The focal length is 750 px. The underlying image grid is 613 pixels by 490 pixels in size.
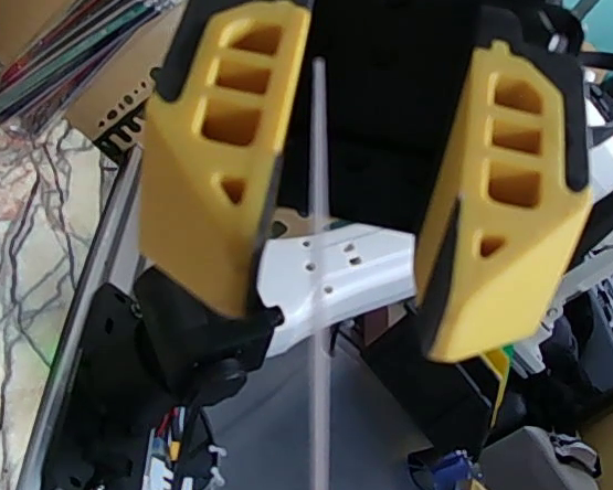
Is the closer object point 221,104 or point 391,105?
point 221,104

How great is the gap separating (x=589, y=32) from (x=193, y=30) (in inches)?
25.44

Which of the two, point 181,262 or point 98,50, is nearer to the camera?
point 181,262

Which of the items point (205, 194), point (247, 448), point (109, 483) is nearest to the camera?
point (205, 194)

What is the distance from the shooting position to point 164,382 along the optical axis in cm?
45.5

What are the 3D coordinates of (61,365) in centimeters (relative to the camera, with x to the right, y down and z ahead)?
(-17.1, 8.6, 49.4)

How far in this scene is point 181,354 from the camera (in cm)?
42.6

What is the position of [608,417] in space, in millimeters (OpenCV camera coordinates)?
(1444, 854, 3277)

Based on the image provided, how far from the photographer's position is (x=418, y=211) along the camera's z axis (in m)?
0.195

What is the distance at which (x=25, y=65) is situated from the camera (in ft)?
1.851

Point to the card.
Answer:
(319, 331)

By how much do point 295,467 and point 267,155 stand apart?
0.560 m

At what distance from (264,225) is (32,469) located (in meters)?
0.370

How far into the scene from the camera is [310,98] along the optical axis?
180mm

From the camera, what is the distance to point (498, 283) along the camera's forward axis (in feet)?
0.394

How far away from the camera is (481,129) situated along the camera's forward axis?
13.3cm

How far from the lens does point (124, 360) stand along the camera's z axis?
46.9 cm

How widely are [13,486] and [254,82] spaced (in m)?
0.358
